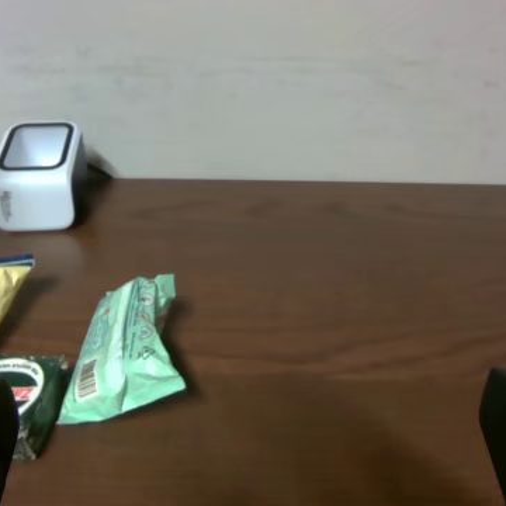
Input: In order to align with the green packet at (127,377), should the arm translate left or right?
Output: left
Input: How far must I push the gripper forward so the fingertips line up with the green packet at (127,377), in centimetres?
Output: about 15 cm
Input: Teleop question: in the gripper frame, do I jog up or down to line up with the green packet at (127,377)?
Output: down
